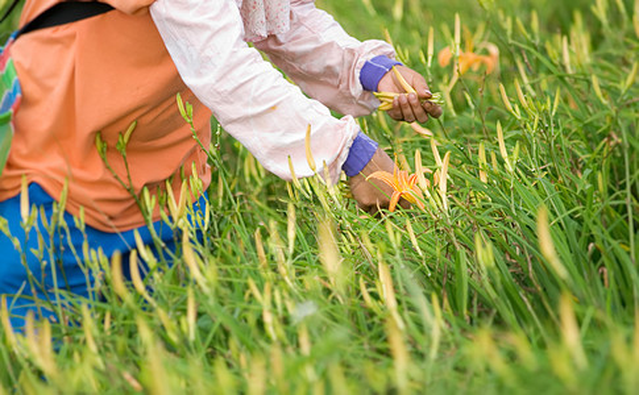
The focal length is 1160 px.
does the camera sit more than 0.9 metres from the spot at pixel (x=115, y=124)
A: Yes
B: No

A

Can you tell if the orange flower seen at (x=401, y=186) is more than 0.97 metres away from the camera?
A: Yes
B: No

A

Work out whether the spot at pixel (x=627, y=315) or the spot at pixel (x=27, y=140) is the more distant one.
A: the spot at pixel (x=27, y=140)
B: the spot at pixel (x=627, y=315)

A

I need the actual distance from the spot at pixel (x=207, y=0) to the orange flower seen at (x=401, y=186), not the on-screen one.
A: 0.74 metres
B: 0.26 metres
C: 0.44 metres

C

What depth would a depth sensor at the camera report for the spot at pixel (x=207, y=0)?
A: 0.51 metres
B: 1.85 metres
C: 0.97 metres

B

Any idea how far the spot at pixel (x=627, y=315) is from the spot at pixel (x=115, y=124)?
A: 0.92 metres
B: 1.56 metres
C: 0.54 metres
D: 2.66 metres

A

